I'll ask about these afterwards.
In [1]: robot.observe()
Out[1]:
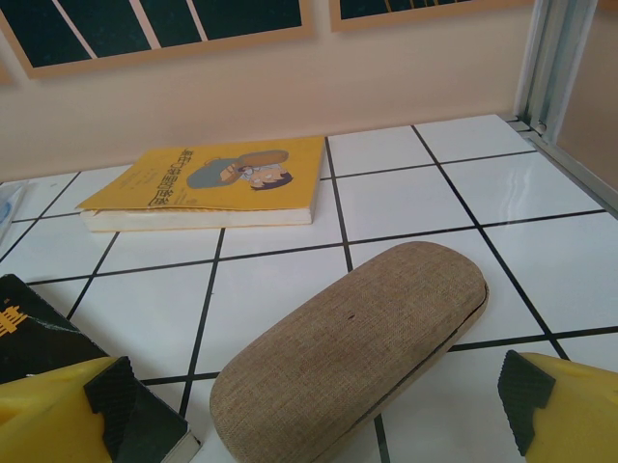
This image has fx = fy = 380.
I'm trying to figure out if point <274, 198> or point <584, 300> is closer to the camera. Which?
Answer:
point <584, 300>
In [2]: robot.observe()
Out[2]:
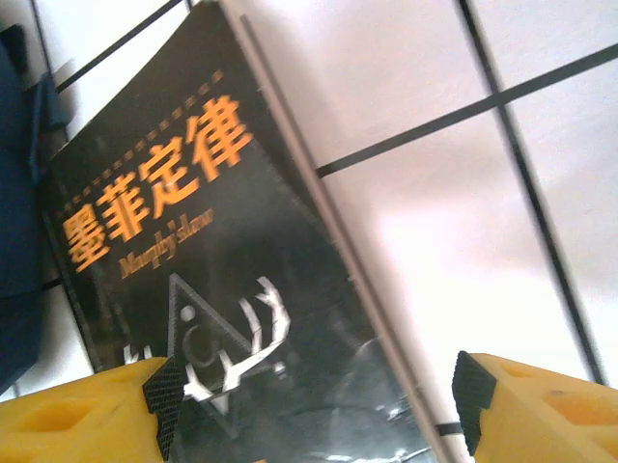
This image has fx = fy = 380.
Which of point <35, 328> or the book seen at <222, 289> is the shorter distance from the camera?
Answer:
the book seen at <222, 289>
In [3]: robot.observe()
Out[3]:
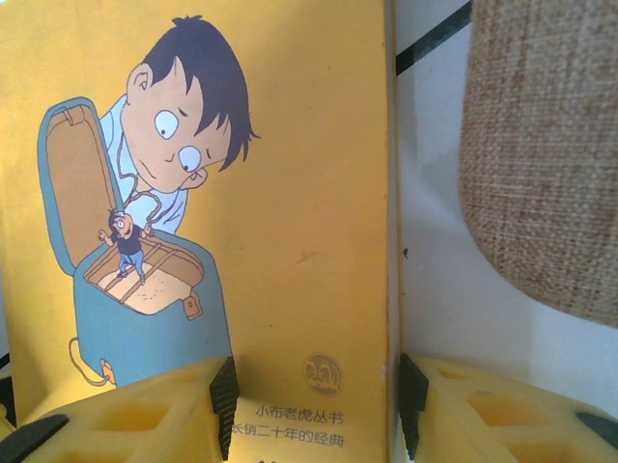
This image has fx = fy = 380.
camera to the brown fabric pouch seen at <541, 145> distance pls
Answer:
2.0 inches
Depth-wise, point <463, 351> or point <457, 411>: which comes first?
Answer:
point <457, 411>
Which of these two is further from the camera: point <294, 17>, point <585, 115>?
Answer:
point <294, 17>
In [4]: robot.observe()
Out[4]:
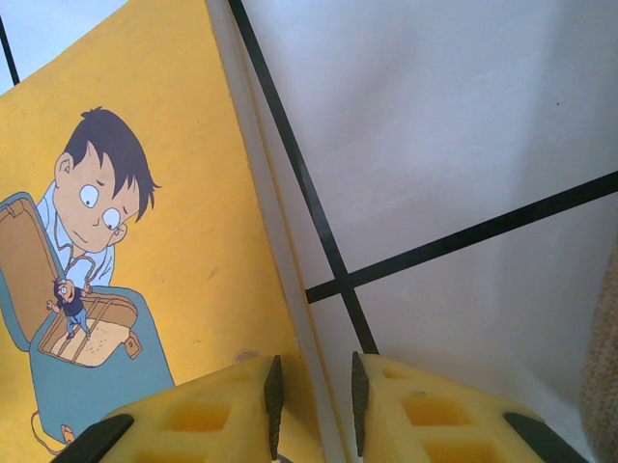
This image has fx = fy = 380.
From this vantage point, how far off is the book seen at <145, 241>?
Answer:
4.4 inches
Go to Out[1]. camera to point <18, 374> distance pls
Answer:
8.4 inches
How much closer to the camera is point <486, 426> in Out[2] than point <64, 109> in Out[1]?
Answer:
14.5 inches
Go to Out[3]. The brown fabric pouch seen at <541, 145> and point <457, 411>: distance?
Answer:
1.7 inches
